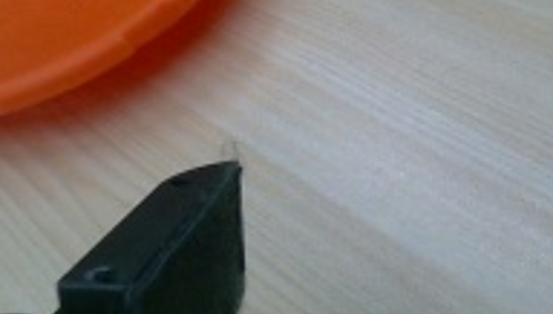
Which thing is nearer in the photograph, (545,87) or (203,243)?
(203,243)

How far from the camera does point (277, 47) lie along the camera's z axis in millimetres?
209

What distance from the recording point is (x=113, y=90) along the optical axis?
22.2 cm

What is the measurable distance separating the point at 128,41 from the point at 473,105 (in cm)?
10.5

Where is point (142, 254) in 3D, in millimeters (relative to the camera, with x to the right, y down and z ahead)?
(-14, 11, 73)

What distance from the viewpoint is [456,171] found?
0.526ft

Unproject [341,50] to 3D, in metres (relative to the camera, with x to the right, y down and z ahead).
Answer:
(0.021, -0.034, 0.199)

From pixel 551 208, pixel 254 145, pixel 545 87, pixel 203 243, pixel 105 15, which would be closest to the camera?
pixel 203 243

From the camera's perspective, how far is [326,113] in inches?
7.33

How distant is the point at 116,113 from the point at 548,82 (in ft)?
0.45

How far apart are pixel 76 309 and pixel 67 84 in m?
0.14

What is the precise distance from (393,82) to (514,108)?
0.04 metres

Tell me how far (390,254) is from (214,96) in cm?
8.2

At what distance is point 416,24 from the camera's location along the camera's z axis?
19.6cm

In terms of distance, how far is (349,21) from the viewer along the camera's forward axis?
0.21 m

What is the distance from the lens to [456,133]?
16.7cm

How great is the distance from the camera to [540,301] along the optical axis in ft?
0.44

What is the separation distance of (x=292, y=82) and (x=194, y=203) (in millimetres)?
118

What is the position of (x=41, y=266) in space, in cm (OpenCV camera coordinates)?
(-6.3, 3.0, 18.9)

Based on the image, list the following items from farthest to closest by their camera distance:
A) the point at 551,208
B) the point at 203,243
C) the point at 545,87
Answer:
the point at 545,87, the point at 551,208, the point at 203,243

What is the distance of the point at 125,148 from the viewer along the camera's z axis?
0.20m

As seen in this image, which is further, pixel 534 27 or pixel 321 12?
pixel 321 12

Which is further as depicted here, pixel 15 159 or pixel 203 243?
pixel 15 159
